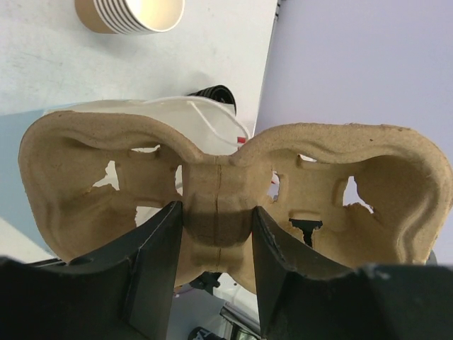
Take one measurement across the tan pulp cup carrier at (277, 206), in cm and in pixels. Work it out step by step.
Real size ≈ 20.2 cm
Edge pixels: (27, 195), (447, 214)
Apparent size = √((447 − 27)² + (214 − 195)²) = 420 px
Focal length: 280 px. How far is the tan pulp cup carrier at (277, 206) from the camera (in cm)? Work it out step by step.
Distance = focal length × real size ÷ apparent size = 280 × 20.2 ÷ 420 = 13.5 cm
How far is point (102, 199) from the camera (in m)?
0.176
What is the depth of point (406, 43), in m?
0.683
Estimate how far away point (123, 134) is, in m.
0.129
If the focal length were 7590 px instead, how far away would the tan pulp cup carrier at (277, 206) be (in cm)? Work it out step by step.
Distance = focal length × real size ÷ apparent size = 7590 × 20.2 ÷ 420 = 365.0 cm
